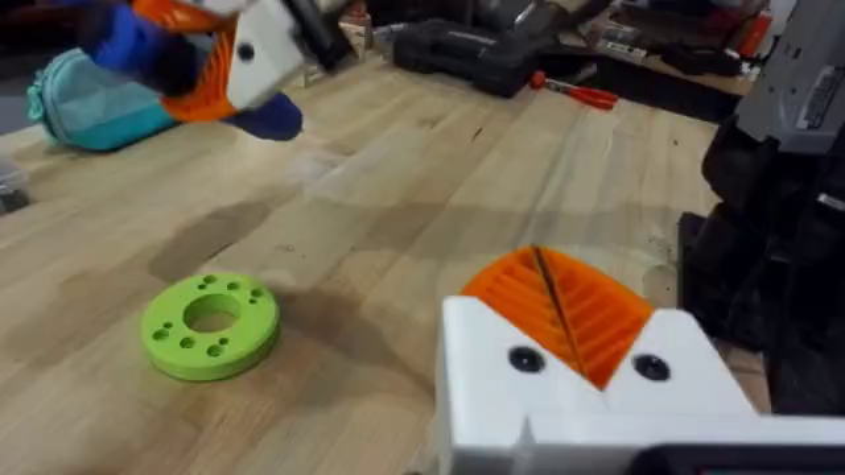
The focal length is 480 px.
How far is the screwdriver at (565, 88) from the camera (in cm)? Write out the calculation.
True size ≈ 15.7 cm
Endpoints: (531, 78), (616, 103)
Apparent size = √((616 − 531)² + (103 − 78)²) = 89 px
Distance from the camera = focal length × true size / apparent size = 480 × 15.7 / 89 = 84.7 cm
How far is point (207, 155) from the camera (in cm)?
54.7
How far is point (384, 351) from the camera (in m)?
0.359
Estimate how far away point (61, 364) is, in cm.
31.4
